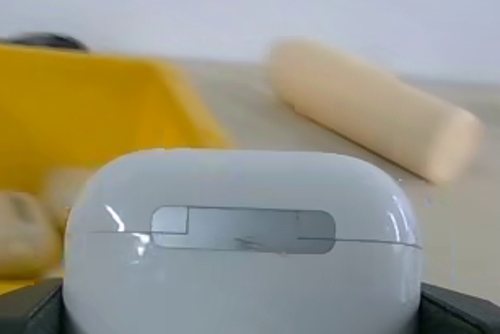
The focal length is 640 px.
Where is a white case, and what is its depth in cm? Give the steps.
Position in the image: (243, 284)
Edge pixels: (63, 297), (415, 310)
Apparent size = √((415 - 63)² + (310 - 297)²) = 352 px
Real size ≈ 4.9 cm
Distance from the camera = focal length · real size / apparent size = 640 · 4.9 / 352 = 8.9 cm
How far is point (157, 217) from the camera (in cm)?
8.7
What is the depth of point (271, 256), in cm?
8.7
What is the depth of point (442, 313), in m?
0.086
